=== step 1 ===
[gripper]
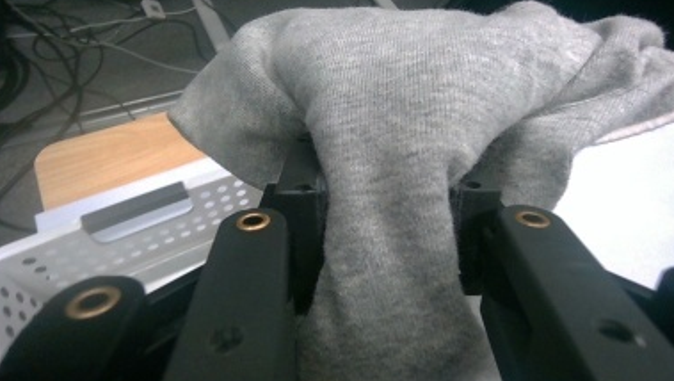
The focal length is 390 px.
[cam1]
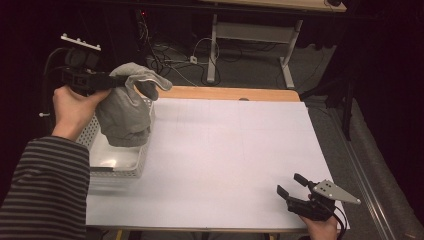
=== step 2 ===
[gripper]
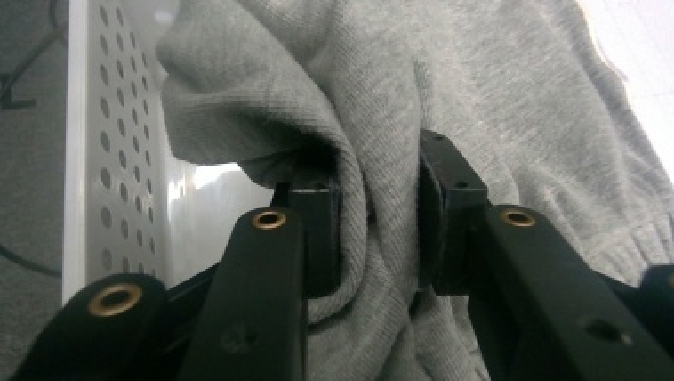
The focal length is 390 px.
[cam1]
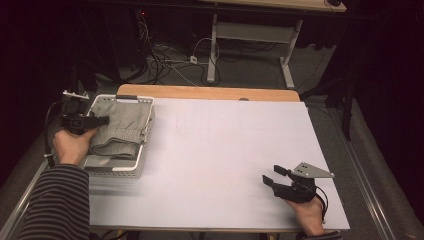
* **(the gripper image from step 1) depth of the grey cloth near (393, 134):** 3.3 inches
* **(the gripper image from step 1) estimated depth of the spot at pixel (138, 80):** 53.5 inches
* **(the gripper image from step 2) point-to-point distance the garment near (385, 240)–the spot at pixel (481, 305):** 1.0 inches
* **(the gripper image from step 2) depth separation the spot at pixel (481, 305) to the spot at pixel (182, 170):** 5.6 inches
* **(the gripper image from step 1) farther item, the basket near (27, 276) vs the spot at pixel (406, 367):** the basket near (27, 276)
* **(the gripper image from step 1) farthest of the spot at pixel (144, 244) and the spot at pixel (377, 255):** the spot at pixel (144, 244)
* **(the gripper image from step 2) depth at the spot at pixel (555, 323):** 2.1 inches
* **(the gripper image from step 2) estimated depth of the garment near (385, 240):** 3.6 inches
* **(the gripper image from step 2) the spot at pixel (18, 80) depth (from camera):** 36.0 inches
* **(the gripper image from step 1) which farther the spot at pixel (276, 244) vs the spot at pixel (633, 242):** the spot at pixel (633, 242)
